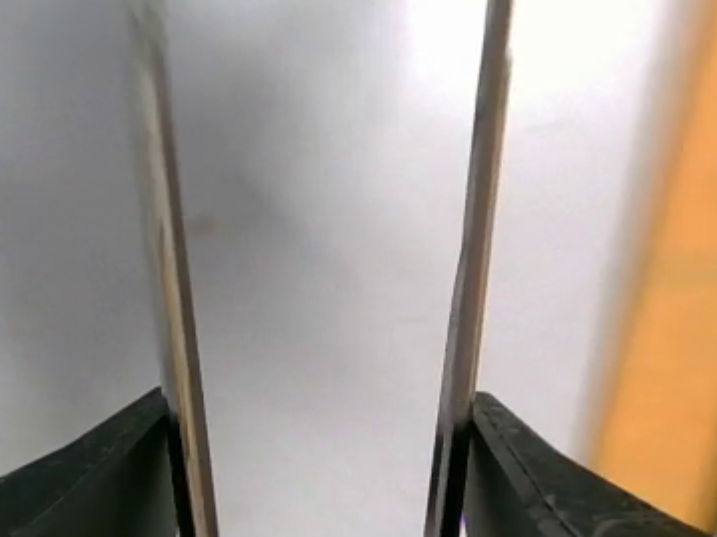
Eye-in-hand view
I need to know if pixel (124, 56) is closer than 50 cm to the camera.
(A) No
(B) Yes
(B)
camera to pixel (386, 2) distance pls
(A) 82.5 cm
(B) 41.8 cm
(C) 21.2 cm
(C)
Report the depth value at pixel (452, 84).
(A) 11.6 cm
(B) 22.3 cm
(B)
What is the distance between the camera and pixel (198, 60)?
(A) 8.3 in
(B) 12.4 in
(A)
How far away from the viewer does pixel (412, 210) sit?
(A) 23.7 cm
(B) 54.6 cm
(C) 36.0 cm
(A)
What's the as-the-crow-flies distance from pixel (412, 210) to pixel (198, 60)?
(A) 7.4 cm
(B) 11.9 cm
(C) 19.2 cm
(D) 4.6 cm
(A)
